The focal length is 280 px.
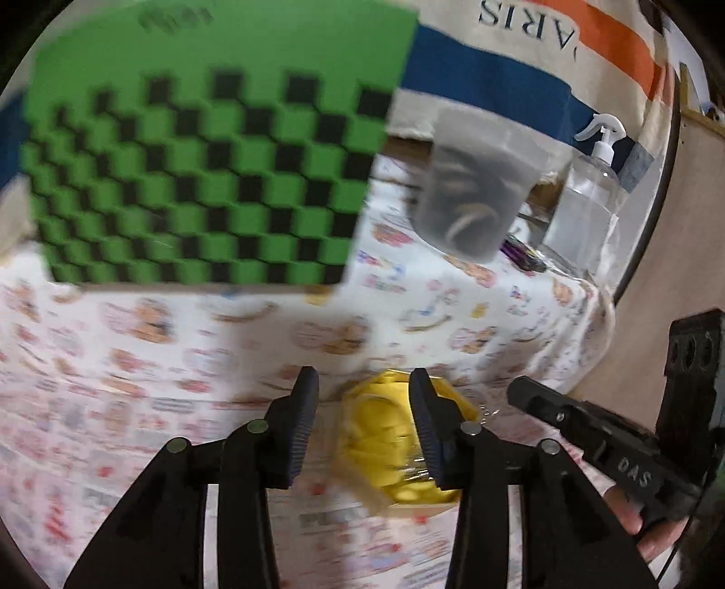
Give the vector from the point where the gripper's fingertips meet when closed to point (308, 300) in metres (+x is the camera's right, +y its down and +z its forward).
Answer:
(-0.030, -0.036, 0.029)

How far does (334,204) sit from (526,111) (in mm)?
226

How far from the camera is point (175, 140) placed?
0.070 meters

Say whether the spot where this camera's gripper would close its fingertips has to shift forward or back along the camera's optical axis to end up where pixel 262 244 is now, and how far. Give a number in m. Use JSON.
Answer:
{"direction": "back", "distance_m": 0.020}

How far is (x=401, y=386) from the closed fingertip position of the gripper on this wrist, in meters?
0.110

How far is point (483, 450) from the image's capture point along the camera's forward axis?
6.6 cm

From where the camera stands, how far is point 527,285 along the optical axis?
0.207 meters

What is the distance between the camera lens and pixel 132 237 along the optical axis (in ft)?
0.285

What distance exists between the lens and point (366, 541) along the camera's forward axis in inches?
5.56

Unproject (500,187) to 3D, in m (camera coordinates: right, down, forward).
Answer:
(0.097, -0.080, 0.165)

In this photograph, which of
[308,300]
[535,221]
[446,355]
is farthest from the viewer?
[535,221]

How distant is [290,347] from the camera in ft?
0.589

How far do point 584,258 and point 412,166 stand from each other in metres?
0.242

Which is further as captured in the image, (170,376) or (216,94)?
(170,376)

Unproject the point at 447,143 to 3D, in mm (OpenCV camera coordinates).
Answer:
(61, -112, 167)

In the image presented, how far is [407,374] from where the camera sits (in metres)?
0.233

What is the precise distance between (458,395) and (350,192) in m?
0.196

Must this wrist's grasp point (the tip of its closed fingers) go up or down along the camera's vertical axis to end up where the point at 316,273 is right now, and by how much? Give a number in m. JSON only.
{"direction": "up", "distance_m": 0.048}

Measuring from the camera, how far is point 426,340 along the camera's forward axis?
217 millimetres

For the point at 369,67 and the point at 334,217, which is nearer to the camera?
the point at 369,67

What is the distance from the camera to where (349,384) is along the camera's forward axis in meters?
0.226

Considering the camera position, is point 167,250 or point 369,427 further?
point 369,427

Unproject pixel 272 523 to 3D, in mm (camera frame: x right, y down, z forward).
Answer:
(-60, 151, 139)

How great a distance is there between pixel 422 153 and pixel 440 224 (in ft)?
0.348

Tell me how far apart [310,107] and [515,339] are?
0.871 feet

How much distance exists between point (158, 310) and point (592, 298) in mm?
411

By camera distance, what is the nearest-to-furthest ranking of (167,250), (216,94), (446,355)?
1. (216,94)
2. (167,250)
3. (446,355)
